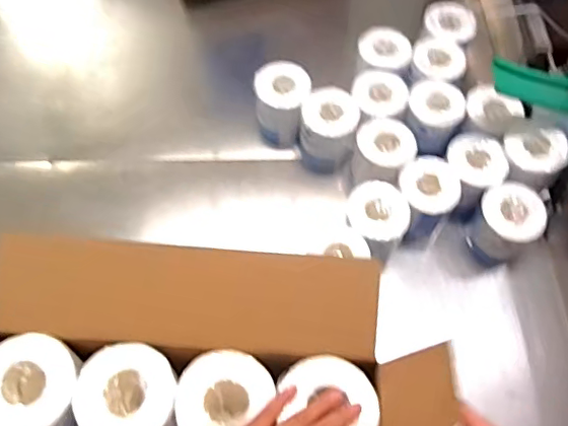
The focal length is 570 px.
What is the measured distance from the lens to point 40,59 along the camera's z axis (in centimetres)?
123.1

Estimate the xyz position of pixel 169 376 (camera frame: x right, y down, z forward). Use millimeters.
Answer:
(-114, 163, 565)

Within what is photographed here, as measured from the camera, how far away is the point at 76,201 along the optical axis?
3.503 ft

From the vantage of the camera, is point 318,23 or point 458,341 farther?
point 318,23

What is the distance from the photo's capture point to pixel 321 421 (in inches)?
20.79

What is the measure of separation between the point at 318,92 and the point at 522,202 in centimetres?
39.3

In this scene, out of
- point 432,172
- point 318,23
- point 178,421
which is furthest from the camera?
point 318,23

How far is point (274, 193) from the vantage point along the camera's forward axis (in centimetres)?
109.3

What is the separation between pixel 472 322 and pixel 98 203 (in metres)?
0.70

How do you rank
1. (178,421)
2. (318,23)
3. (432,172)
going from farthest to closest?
(318,23) → (432,172) → (178,421)

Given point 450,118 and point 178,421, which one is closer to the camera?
point 178,421

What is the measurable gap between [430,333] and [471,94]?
1.432 feet

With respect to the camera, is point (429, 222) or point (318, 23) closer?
point (429, 222)

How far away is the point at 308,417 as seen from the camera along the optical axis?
1.741ft

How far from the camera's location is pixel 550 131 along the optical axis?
96.3 cm

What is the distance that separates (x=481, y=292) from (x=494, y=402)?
0.597 feet

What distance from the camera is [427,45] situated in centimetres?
108.2

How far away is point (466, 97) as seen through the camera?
104.0 centimetres

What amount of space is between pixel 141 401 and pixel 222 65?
3.078 feet

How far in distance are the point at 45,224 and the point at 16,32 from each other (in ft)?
1.68

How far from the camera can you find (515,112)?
101.5 cm

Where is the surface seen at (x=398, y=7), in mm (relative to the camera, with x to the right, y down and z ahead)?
(362, -652, 1800)

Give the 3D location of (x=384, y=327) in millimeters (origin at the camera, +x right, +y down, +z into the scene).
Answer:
(174, 196, 976)
